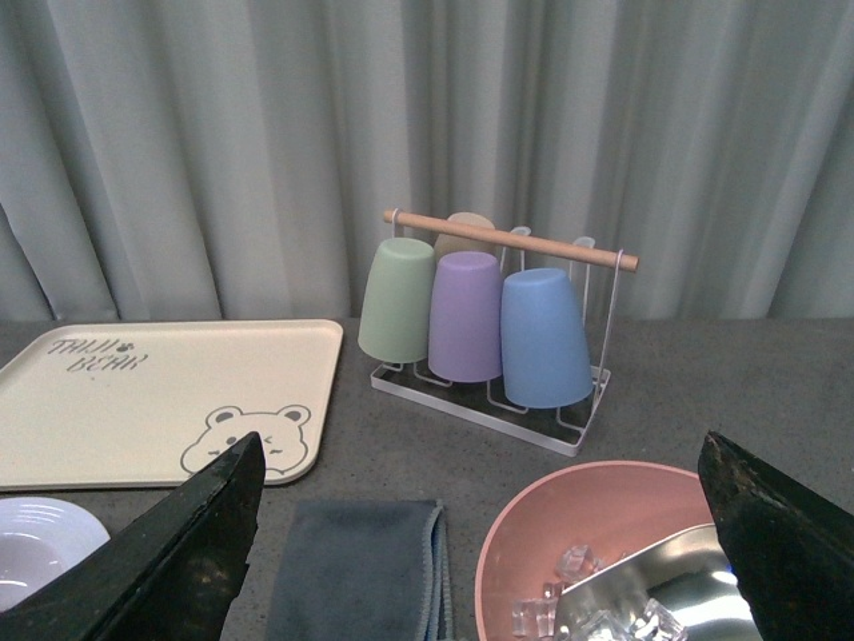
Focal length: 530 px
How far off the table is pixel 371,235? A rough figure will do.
about 11 cm
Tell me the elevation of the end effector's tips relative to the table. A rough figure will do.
about 28 cm
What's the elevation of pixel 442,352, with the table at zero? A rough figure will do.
about 8 cm
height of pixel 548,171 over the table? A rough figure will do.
about 18 cm
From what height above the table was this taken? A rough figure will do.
about 35 cm
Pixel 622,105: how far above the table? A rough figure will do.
about 26 cm
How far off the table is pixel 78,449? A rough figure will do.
about 0 cm
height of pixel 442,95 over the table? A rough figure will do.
about 27 cm
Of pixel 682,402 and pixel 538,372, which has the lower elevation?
pixel 682,402
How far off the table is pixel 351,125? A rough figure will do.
about 24 cm
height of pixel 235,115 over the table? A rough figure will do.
about 26 cm
